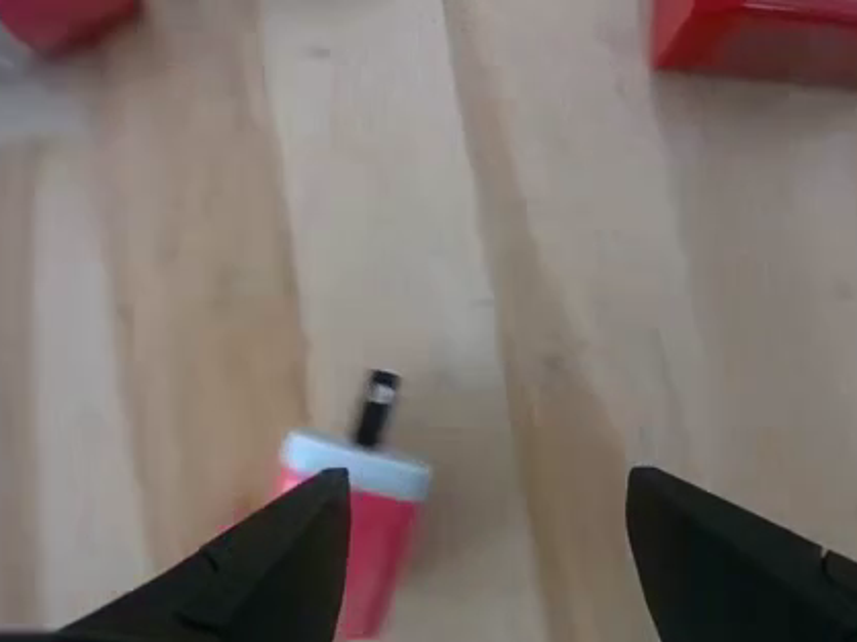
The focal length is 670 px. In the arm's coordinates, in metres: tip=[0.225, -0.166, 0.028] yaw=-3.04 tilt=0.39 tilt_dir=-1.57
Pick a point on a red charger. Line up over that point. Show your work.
Red charger: pixel (368, 530)
Spot straight below the gripper: (472, 467)
Error right in the picture ≈ -0.022 m
Error up in the picture ≈ -0.009 m
Picture right, in the arm's axes = (cos(yaw), sin(yaw)) = (cos(-3.04), sin(-3.04)) = (-0.995, -0.101)
Picture up, in the arm's axes = (-sin(yaw), cos(yaw)) = (0.101, -0.995)
Move = error right × picture right + error up × picture up = -0.022 × (-0.995, -0.101) + (-0.009) × (0.101, -0.995) = (0.021, 0.011) m
Target = tip + move = (0.225, -0.166) + (0.021, 0.011) = (0.246, -0.155) m
Length of the move = √(0.021² + 0.011²) = 0.024 m
Lined up to begin with (within 0.02 m)? 0.024 ≥ 0.02, so no
